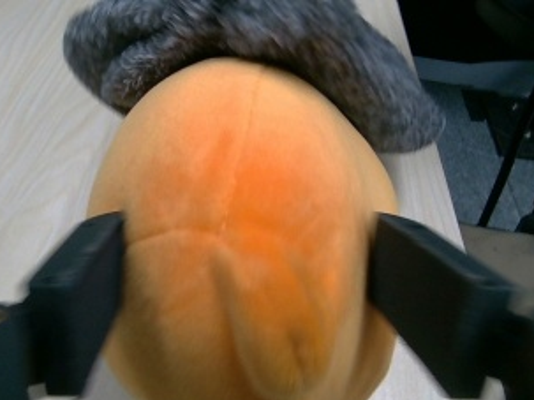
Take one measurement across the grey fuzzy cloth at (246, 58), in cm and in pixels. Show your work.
Actual size ≈ 13.4 cm
Edge pixels: (66, 31), (420, 85)
Size in pixels = √((420 − 66)² + (85 − 31)²) = 358 px
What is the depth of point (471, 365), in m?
0.068
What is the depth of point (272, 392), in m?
0.079
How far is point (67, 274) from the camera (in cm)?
6.7
